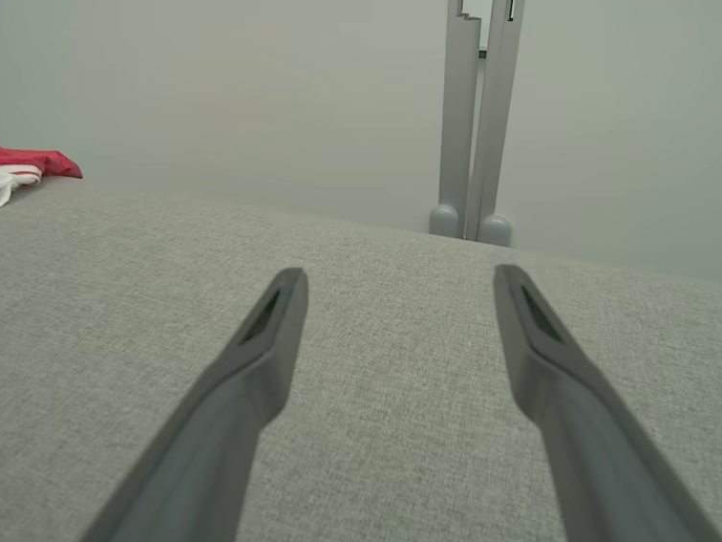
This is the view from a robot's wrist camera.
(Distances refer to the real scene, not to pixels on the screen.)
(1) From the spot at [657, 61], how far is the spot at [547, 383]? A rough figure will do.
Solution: Straight line: 50 cm.
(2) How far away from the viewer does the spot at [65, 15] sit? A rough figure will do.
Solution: Approximately 68 cm.
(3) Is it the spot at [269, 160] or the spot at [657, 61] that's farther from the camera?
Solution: The spot at [269, 160] is further away.
